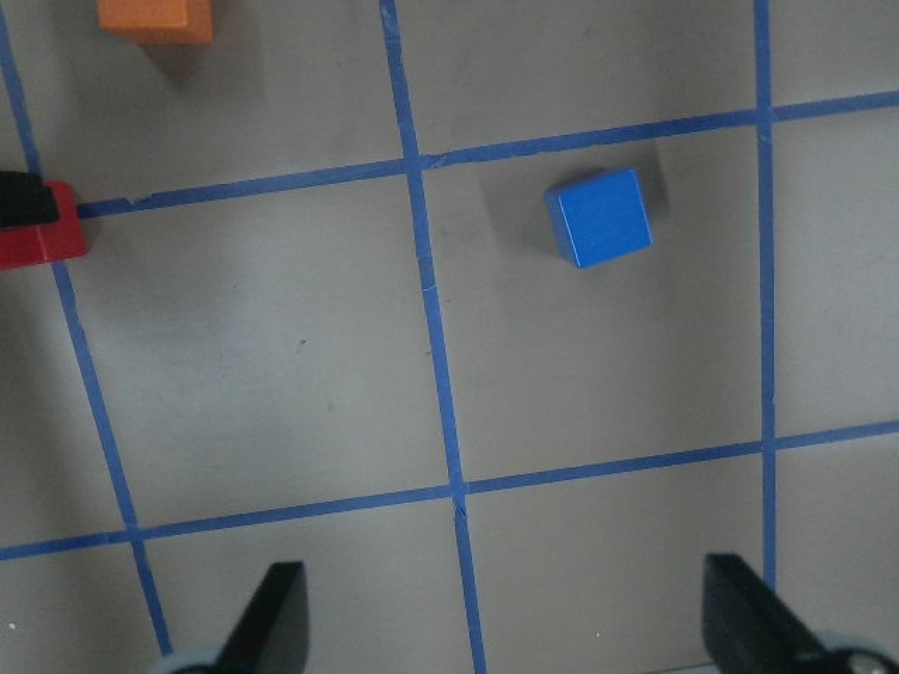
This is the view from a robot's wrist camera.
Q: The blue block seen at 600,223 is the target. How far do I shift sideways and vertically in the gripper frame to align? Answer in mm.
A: right by 78 millimetres, up by 105 millimetres
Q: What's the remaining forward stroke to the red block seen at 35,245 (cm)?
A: 23.8 centimetres
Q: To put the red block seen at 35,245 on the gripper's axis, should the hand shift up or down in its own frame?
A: up
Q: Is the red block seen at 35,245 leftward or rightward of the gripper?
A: left
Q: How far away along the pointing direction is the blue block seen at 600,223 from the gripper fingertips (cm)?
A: 24.9 centimetres
